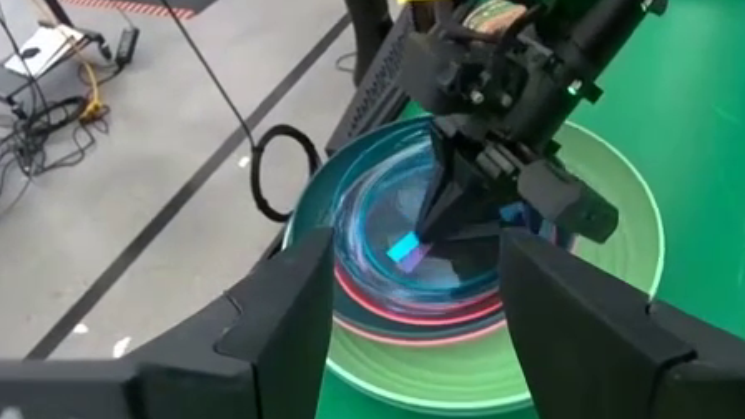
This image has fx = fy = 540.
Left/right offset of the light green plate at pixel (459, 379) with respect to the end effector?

3.8 centimetres to the right.

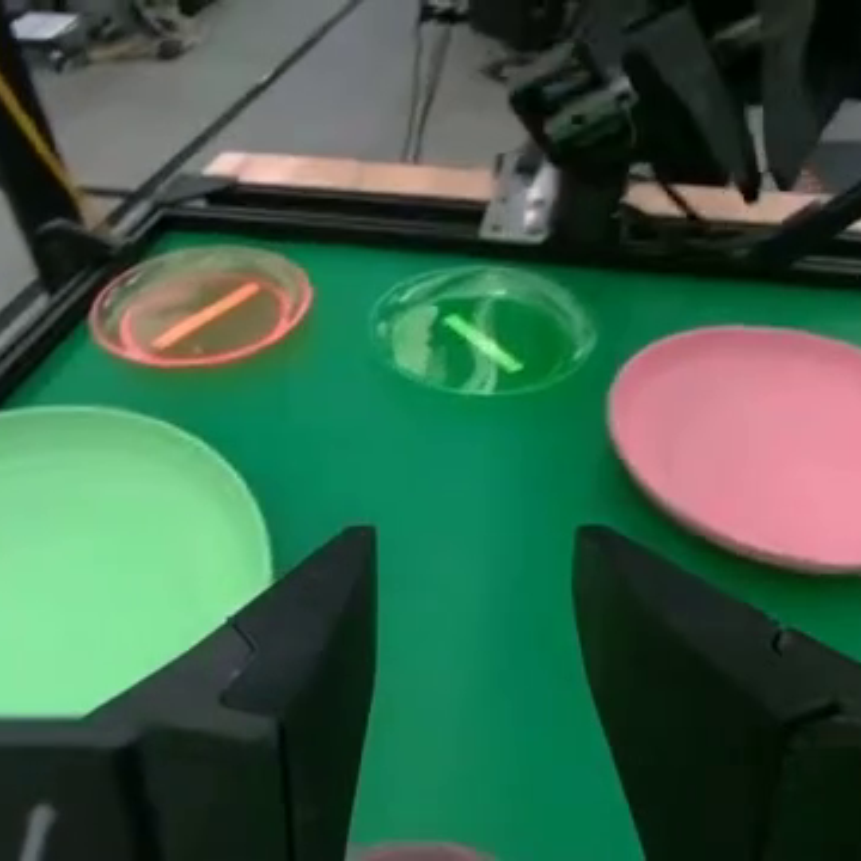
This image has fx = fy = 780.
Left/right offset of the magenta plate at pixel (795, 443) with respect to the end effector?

21.5 centimetres to the right.

